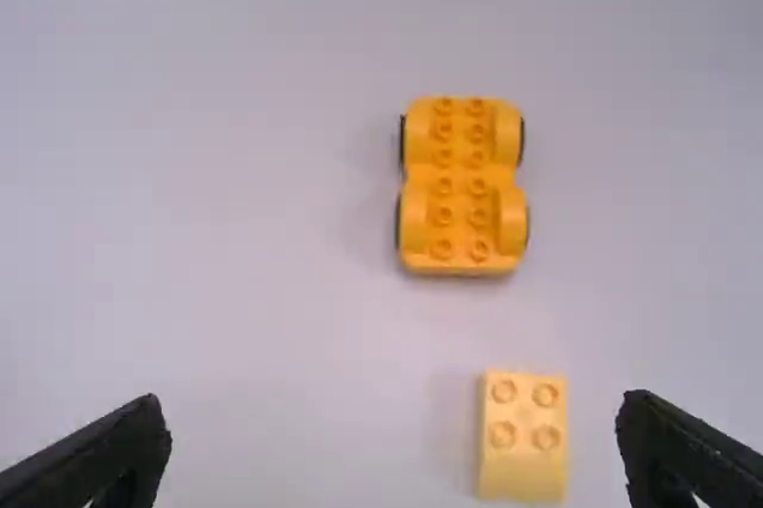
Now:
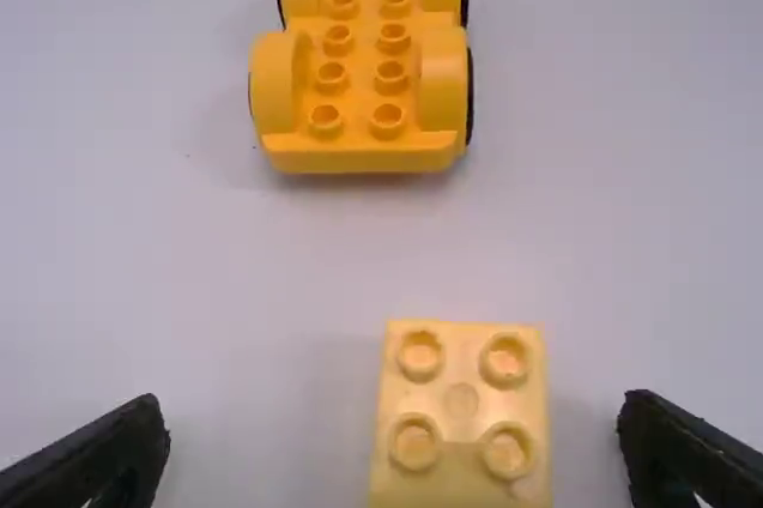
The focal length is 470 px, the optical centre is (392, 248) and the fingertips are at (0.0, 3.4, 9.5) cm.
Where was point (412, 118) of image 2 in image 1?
[493, 246]
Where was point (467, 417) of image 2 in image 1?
[528, 422]
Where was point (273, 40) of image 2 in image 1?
[414, 198]
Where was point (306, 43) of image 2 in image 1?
[429, 194]
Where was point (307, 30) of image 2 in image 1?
[425, 179]
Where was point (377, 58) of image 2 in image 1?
[470, 203]
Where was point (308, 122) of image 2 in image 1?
[434, 250]
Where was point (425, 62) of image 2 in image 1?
[503, 215]
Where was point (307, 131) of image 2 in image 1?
[433, 254]
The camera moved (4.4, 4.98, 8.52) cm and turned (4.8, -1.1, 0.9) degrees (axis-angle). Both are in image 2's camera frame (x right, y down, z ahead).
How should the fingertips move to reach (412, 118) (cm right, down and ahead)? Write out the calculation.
In image 1: (493, 246)
Lens distortion: small
Corrected for the turn = (493, 246) rotated by (-4.8, 1.1, -0.9) degrees = (503, 284)
Shift in y = 284 - 118 = 166 px
Pixels from centre = 284 - 248 = 36 px
Depth = (focal length * move down - pixels from centre * move ahead) / shift = (470 * 4.98 - 36 * 8.52) / 166 = (2340.6 - 306.72) / 166 = 2033.88 / 166 = 12.3 cm
Right of the camera = (x - centre x) * depth / focal length = (412 - 392) * 12.3 / 470 = 0.5 cm
Down from the camera = (y - centre y) * depth / focal length = (118 - 248) * 12.3 / 470 = -3.4 cm
From the fingertips = (right, down, depth) - fingertips = (0.5, -3.4, 12.3) - (0.0, 3.4, 9.5) = (0.5, -6.8, 2.8) cm
Between the fingers? no
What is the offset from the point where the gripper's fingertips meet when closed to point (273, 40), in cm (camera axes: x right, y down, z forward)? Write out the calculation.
In image 1: (414, 198)
Lens distortion: small
Corrected for the turn = (414, 198) rotated by (-4.8, 1.1, -0.9) degrees = (422, 237)
Shift in y = 237 - 40 = 197 px
Pixels from centre = 237 - 248 = -11 px
Depth = (focal length * move down - pixels from centre * move ahead) / shift = (470 * 4.98 - (-11) * 8.52) / 197 = (2340.6 - (-93.72)) / 197 = 2434.32 / 197 = 12.4 cm
Right of the camera = (x - centre x) * depth / focal length = (273 - 392) * 12.4 / 470 = -3.1 cm
Down from the camera = (y - centre y) * depth / focal length = (40 - 248) * 12.4 / 470 = -5.5 cm
From the fingertips = (right, down, depth) - fingertips = (-3.1, -5.5, 12.4) - (0.0, 3.4, 9.5) = (-3.1, -8.9, 2.9) cm
Between the fingers? no
